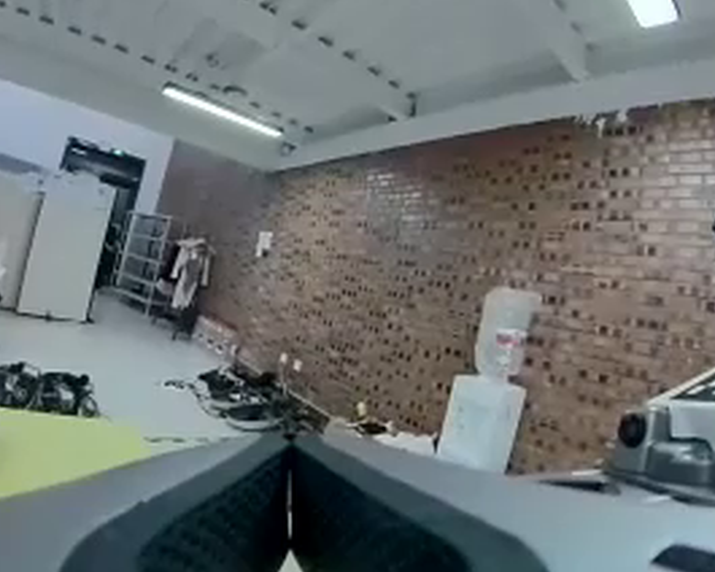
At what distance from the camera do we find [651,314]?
74.51 inches

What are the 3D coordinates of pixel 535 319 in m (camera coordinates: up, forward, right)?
(-0.202, 2.336, 1.025)

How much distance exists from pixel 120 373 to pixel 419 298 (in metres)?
2.572

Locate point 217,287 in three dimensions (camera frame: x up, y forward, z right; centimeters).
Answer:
(-3.8, 544.7, -193.8)

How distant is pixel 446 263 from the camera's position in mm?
2855

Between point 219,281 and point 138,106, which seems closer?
point 138,106

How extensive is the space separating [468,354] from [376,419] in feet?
2.912

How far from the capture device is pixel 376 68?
2.985m

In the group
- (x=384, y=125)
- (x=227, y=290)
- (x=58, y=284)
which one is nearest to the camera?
(x=384, y=125)

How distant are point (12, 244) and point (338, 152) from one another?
3.878 metres

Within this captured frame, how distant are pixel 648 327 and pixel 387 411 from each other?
5.835ft

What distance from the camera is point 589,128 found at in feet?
7.276

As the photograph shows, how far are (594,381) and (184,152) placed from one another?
5830 mm

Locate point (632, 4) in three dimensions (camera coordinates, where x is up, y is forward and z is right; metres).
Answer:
(1.093, 1.327, 1.175)

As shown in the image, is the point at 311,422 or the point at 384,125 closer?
the point at 311,422

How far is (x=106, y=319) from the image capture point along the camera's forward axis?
492.9 centimetres

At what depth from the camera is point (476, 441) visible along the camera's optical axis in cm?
213.2

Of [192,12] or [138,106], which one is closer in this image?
[192,12]

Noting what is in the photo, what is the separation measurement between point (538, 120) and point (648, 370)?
160.0 cm

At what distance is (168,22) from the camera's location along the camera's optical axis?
2557mm

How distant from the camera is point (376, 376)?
3.129 m

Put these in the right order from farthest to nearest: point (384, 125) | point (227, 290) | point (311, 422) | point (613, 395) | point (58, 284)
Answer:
point (227, 290), point (58, 284), point (384, 125), point (311, 422), point (613, 395)

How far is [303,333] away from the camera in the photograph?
3.865m
